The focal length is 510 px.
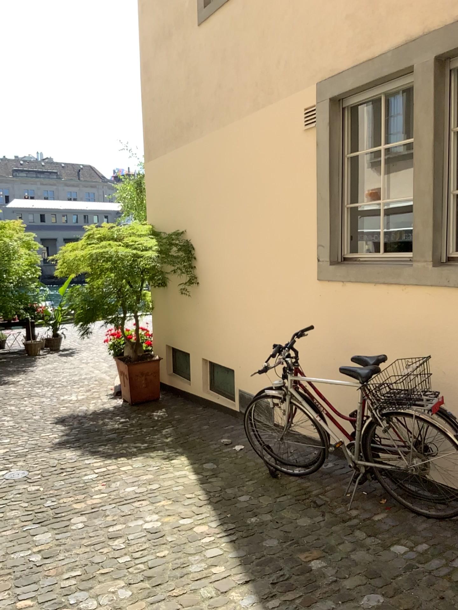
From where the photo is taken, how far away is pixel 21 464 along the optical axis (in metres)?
4.31

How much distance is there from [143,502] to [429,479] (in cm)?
191

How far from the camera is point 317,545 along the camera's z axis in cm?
277

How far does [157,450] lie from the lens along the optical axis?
4516 mm

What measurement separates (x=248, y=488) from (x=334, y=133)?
2775 mm

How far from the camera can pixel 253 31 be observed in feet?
15.3

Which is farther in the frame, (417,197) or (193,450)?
(193,450)

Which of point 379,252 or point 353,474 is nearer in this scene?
point 353,474

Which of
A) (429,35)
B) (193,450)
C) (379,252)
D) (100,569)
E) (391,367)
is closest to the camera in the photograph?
(100,569)

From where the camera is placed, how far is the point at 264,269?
4.76 meters

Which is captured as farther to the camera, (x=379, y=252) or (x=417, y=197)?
(x=379, y=252)

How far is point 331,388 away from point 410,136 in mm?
1983

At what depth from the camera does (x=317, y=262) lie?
13.4 feet

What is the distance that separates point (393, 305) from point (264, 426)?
5.81 ft

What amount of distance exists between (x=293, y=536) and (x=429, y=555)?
72 centimetres

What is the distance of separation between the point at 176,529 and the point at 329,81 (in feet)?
10.8

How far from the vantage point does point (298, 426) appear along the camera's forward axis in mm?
4512

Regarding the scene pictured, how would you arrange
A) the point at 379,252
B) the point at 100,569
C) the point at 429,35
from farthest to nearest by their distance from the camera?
the point at 379,252 > the point at 429,35 > the point at 100,569

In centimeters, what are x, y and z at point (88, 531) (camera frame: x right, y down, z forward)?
(-86, 139, 309)

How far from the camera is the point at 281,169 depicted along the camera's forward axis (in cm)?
447

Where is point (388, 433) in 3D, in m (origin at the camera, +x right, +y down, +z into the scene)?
(1.08, 0.89, 3.47)

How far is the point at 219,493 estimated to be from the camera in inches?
140

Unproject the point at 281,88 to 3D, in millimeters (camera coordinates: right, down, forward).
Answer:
(443, -1851, 4379)
